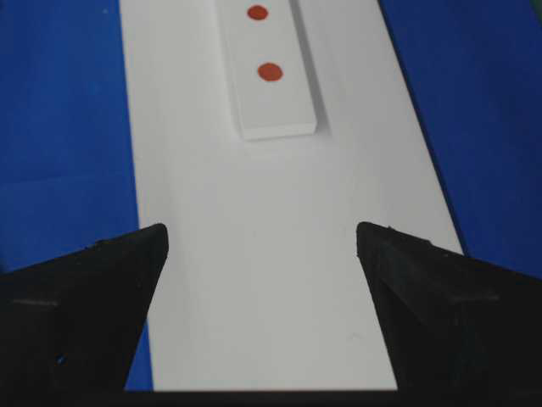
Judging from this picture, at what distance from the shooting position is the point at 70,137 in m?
0.420

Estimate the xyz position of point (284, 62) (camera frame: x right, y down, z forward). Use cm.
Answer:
(1.1, -11.2, 43.8)

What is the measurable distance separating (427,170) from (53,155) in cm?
28.1

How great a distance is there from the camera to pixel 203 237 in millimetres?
389

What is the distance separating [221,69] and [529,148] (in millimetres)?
253

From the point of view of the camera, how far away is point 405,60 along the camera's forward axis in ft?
1.527

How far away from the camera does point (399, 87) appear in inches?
17.82

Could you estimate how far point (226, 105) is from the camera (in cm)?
44.0

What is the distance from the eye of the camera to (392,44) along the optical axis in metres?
0.481

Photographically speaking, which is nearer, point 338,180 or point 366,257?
point 366,257

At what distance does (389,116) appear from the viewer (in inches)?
17.29

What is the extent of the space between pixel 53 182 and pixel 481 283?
365 millimetres

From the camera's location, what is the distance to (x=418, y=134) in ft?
1.419

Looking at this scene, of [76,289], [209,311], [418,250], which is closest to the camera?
[76,289]

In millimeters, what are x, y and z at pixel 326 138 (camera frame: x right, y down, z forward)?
(43, -50, 428)

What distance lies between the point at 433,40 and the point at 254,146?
188 millimetres

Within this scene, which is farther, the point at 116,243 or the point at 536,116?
the point at 536,116

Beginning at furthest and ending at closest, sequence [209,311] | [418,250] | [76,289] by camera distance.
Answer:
[209,311]
[418,250]
[76,289]

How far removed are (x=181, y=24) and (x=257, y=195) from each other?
177 millimetres

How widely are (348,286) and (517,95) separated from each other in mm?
223

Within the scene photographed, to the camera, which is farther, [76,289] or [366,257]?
[366,257]

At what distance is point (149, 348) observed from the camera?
1.154ft

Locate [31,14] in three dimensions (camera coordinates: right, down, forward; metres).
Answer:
(-0.205, -0.161, 0.472)
